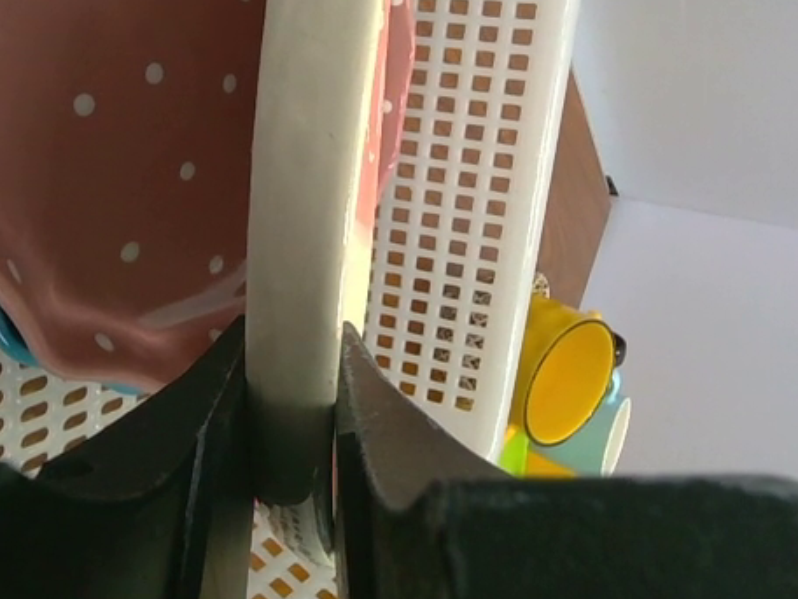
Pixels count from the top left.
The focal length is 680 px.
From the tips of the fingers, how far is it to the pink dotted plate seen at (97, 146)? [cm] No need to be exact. 8 centimeters
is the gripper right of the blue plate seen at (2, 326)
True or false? true
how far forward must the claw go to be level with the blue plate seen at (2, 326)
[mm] 20 millimeters
